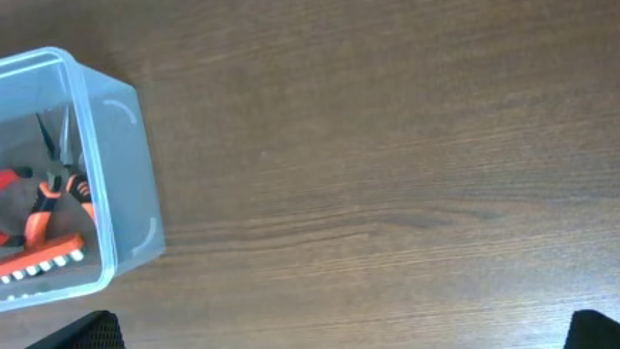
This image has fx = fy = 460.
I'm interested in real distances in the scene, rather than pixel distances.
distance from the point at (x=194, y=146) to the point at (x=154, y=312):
16.1 centimeters
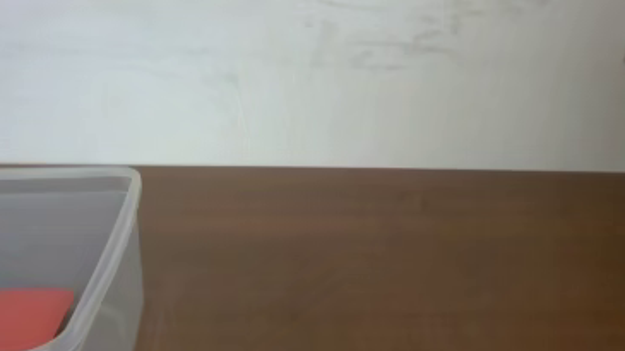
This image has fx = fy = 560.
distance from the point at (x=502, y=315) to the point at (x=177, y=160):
39.8 centimeters
